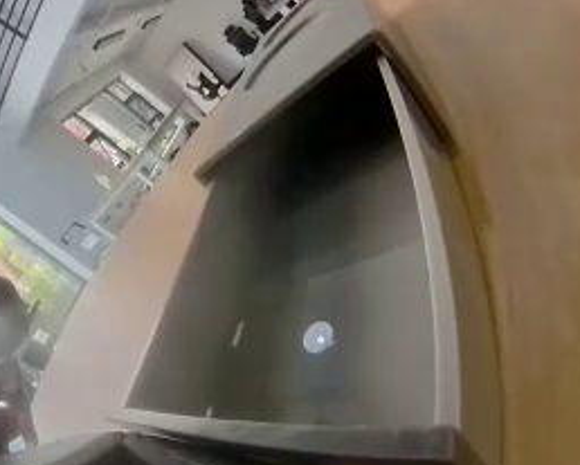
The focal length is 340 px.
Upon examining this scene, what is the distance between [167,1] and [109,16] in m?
3.10

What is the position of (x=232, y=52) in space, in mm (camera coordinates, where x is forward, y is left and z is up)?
(8613, 1201, 4769)

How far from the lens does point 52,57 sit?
404.9 centimetres

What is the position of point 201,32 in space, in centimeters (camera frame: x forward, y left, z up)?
(816.4, 190.7, 527.7)

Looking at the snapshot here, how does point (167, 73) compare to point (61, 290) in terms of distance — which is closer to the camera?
point (61, 290)

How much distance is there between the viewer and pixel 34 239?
4.50 meters

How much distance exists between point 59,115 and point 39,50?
7.796ft

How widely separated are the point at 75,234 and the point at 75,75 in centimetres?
349.5

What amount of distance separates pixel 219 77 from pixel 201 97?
73.4cm

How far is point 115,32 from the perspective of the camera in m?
5.98

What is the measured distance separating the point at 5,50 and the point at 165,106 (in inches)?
193.23

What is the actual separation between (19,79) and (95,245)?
3262mm

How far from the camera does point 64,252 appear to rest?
469.9 centimetres

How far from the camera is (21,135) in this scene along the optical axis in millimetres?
4800

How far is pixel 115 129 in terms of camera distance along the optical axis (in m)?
7.38

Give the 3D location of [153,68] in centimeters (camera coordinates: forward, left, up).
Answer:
(855.4, 342.5, 471.2)

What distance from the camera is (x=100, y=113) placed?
281.28 inches

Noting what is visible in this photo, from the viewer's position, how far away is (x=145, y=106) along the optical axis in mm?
8352

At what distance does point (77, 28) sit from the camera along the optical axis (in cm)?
409.1
